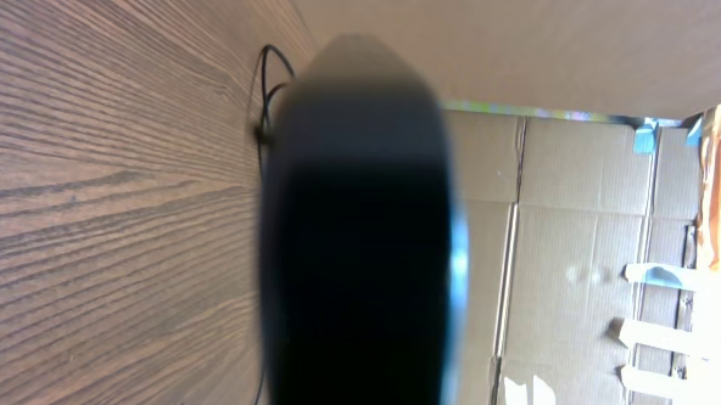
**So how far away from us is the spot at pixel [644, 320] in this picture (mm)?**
936 mm

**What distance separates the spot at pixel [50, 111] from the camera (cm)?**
19.1 cm

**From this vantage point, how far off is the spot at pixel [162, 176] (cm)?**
28.4 cm

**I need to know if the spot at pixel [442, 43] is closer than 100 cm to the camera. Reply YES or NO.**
YES

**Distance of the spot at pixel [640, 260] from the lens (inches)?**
36.9 in

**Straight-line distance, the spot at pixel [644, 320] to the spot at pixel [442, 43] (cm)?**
82.8 cm

